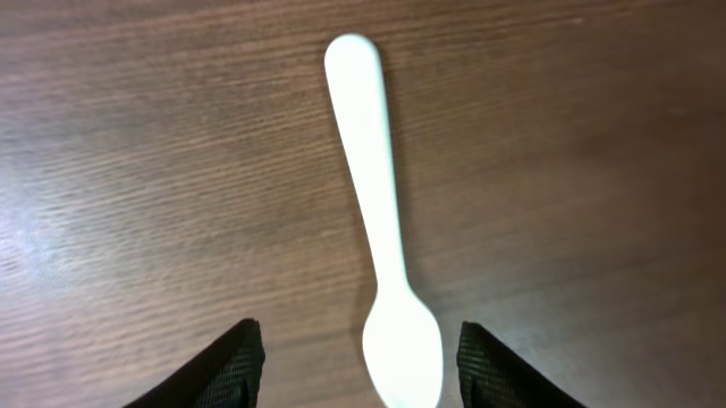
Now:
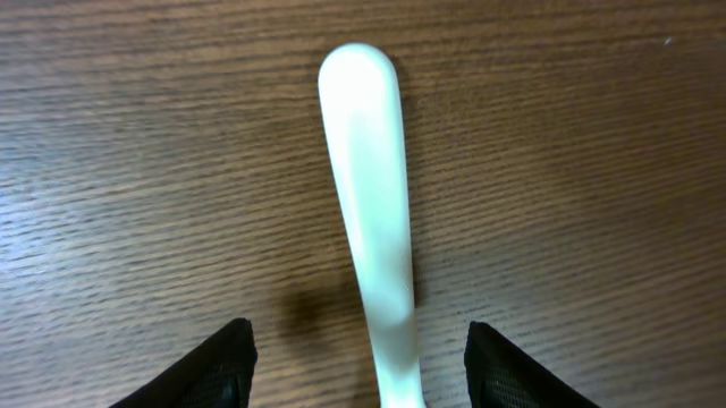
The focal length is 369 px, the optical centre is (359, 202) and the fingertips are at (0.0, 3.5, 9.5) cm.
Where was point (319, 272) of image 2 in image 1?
[331, 196]
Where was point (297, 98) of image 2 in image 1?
[310, 74]
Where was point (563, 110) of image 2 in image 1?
[502, 74]
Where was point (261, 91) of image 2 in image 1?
[285, 71]
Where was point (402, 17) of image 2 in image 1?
[381, 13]
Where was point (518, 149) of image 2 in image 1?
[471, 103]
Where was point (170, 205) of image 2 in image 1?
[225, 151]
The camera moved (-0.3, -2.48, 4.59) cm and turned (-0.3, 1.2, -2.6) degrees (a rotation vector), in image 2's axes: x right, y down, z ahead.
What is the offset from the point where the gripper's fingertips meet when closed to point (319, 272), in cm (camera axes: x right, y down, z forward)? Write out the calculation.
Same point in image 1: (331, 196)
Lens distortion: small
Without the rotation = (331, 196) rotated by (0.3, -1.2, 2.6) degrees = (324, 193)
Parallax in y = 193 − 272 = -79 px
Pixels from centre = 193 − 202 = -9 px
Depth = (focal length × move down − pixels from centre × move ahead) / parallax = (369 × (-2.48) − (-9) × 4.59) / (-79) = (-915.12 − (-41.31)) / (-79) = -873.81 / (-79) = 11.1 cm
Right of the camera = (x − centre x) × depth / focal length = (319 − 359) × 11.1 / 369 = -1.2 cm
Down from the camera = (y − centre y) × depth / focal length = (272 − 202) × 11.1 / 369 = 2.1 cm
Offset = (right, down, depth) − fingertips = (-1.2, 2.1, 11.1) − (0.0, 3.5, 9.5) = (-1.2, -1.4, 1.6) cm
Between the fingers? no
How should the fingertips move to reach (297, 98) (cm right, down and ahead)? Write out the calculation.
Same point in image 1: (310, 74)
Lens distortion: small
Without the rotation = (310, 74) rotated by (0.3, -1.2, 2.6) degrees = (308, 69)
Parallax in y = 69 − 98 = -29 px
Pixels from centre = 69 − 202 = -133 px
Depth = (focal length × move down − pixels from centre × move ahead) / parallax = (369 × (-2.48) − (-133) × 4.59) / (-29) = (-915.12 − (-610.47)) / (-29) = -304.65 / (-29) = 10.5 cm
Right of the camera = (x − centre x) × depth / focal length = (297 − 359) × 10.5 / 369 = -1.8 cm
Down from the camera = (y − centre y) × depth / focal length = (98 − 202) × 10.5 / 369 = -3.0 cm
Offset = (right, down, depth) − fingertips = (-1.8, -3.0, 10.5) − (0.0, 3.5, 9.5) = (-1.8, -6.5, 1.0) cm
Between the fingers? no
